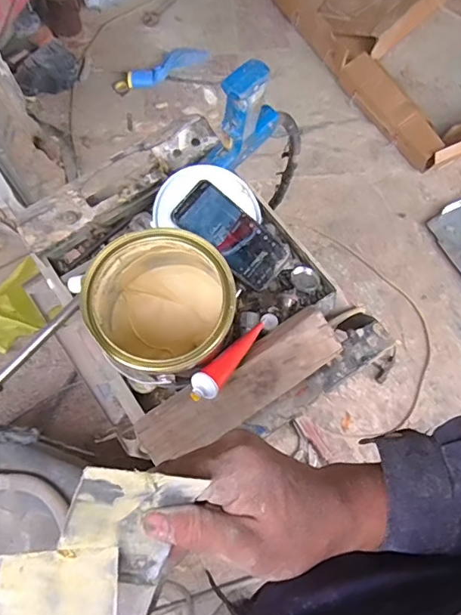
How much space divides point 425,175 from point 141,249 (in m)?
1.47

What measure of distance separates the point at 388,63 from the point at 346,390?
1.39 metres

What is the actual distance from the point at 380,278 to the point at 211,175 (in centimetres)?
109.6

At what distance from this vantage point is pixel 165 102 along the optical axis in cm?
191.6

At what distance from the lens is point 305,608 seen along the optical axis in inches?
13.18

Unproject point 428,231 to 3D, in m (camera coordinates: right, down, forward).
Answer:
(0.680, -0.260, 1.659)

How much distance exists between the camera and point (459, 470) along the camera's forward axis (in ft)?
1.10

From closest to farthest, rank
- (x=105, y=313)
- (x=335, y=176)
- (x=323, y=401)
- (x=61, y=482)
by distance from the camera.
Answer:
(x=105, y=313), (x=61, y=482), (x=323, y=401), (x=335, y=176)

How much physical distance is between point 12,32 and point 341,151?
55.61 inches

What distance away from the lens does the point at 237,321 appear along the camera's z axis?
0.66m

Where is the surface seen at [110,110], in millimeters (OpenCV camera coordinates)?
(-477, -785, 1917)

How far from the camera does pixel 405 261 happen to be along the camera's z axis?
1637 mm

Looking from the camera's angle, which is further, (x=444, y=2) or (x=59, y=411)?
(x=444, y=2)

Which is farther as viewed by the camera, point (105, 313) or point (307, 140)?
point (307, 140)

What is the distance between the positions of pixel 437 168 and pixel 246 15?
1.14 meters

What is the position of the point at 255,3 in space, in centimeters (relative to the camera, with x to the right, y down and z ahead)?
(11.5, -138.7, 219.3)

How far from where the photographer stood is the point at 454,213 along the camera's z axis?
1.66 meters

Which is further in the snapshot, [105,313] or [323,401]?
[323,401]

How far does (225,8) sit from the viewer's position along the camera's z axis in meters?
2.16

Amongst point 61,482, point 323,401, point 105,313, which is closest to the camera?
point 105,313

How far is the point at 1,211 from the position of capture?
1.68 m

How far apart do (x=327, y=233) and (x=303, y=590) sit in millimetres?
1447

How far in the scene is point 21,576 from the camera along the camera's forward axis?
31.0 cm
